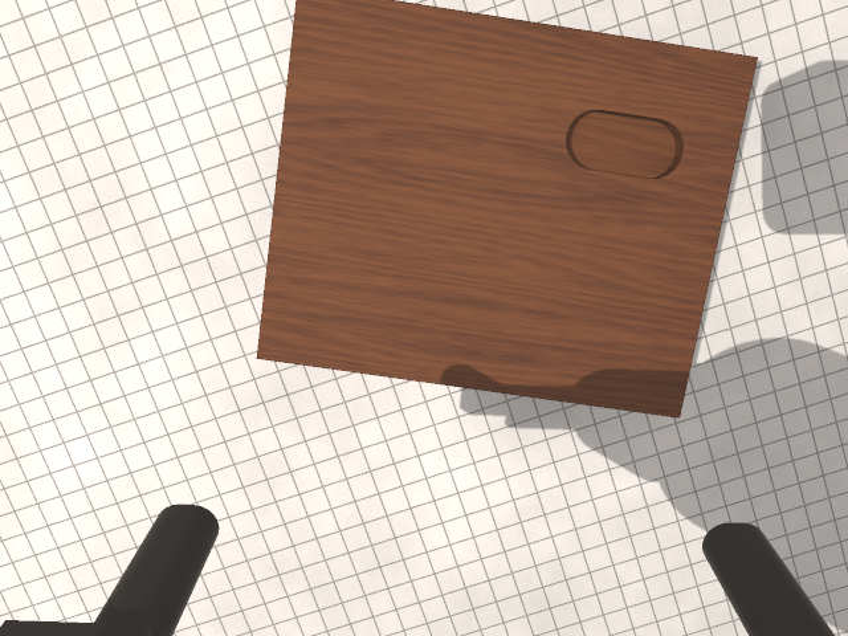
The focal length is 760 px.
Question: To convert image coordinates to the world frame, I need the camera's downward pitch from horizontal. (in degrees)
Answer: Roughly 80 deg

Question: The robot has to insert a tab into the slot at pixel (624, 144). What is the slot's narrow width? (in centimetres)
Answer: Roughly 2.3 centimeters

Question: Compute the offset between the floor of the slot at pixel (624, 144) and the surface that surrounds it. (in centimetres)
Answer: Roughly 1.0 centimeters

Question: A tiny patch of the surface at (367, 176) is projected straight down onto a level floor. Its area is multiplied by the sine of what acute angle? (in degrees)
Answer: Roughly 90 deg

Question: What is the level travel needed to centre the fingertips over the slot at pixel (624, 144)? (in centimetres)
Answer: Roughly 11.0 centimeters

